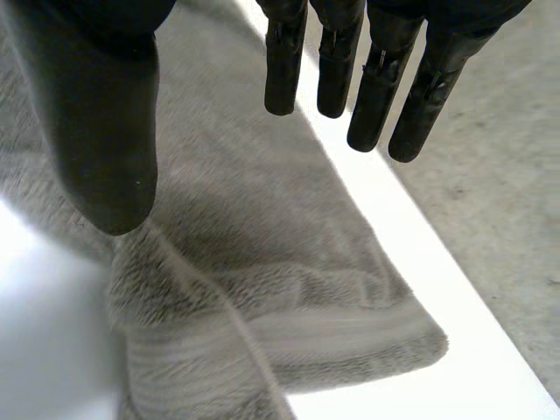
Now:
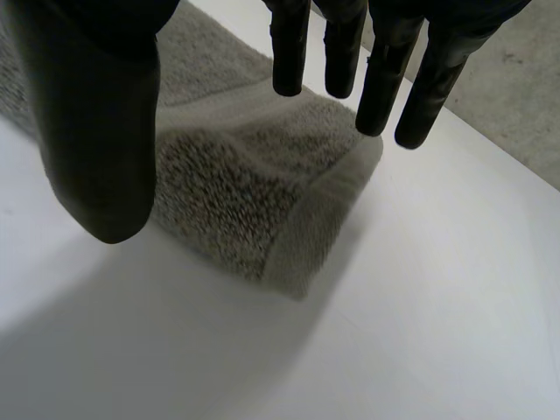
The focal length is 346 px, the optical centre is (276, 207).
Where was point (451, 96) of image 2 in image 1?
[490, 292]
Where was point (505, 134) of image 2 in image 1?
[531, 347]
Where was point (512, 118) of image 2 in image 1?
[542, 337]
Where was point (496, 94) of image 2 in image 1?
[533, 310]
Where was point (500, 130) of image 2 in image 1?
[527, 342]
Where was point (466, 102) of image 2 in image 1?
[503, 303]
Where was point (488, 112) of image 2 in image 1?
[521, 321]
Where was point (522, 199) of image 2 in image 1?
out of view
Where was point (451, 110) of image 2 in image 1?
[486, 303]
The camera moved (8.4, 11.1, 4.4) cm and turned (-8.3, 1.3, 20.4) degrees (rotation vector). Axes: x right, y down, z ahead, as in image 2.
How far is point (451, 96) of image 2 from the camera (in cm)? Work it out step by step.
Same point in image 1: (490, 292)
Lens distortion: small
With the camera's turn undone = (490, 292) rotated by (8.3, -1.3, -20.4) degrees = (485, 165)
Shift in y = 165 - 96 = 69 px
Pixels from centre = 165 - 207 = -42 px
Depth = (focal length * move down - pixels from centre * move ahead) / shift = (346 * 11.1 - (-42) * 4.4) / 69 = (3840.6 - (-184.8)) / 69 = 4025.4 / 69 = 58.3 cm
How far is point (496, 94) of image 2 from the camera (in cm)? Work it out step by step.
Same point in image 1: (533, 310)
Lens distortion: small
With the camera's turn undone = (533, 310) rotated by (8.3, -1.3, -20.4) degrees = (528, 167)
Shift in y = 167 - 94 = 73 px
Pixels from centre = 167 - 207 = -40 px
Depth = (focal length * move down - pixels from centre * move ahead) / shift = (346 * 11.1 - (-40) * 4.4) / 73 = (3840.6 - (-176)) / 73 = 4016.6 / 73 = 55.0 cm
